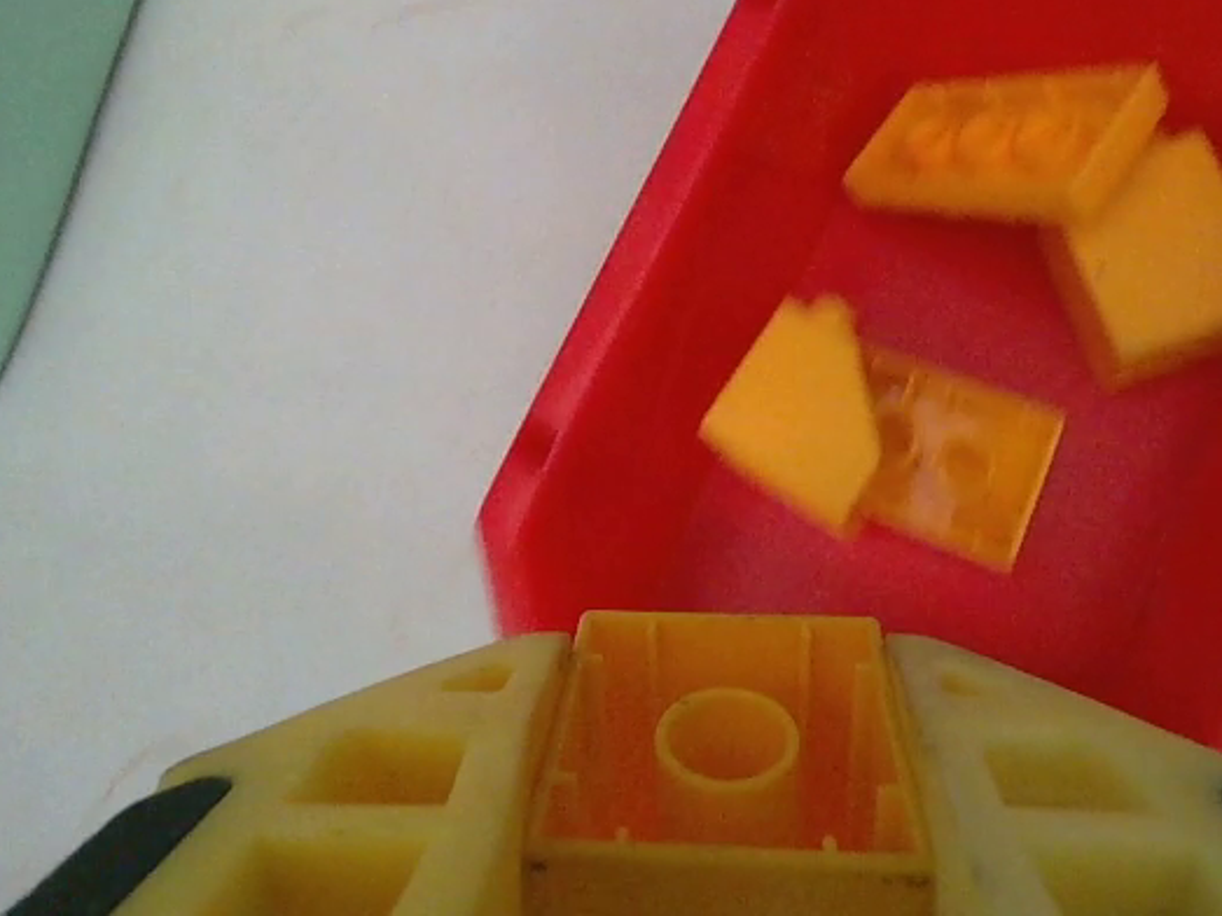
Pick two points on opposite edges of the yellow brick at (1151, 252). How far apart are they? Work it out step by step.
True span ≈ 3.7 cm
Opposite edges: (1119, 190), (1204, 354)
Span in the image = sqrt((1204 - 1119)^2 + (354 - 190)^2) = 185 px
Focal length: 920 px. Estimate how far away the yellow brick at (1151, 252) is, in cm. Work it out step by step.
Distance from the camera = focal length * true span / span in the image = 920 * 3.7 / 185 = 18.4 cm
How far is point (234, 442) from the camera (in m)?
0.265
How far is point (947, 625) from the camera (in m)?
0.201
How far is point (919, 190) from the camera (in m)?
0.202
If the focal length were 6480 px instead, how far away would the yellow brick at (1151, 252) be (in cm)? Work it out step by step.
Distance from the camera = focal length * true span / span in the image = 6480 * 3.7 / 185 = 129.6 cm
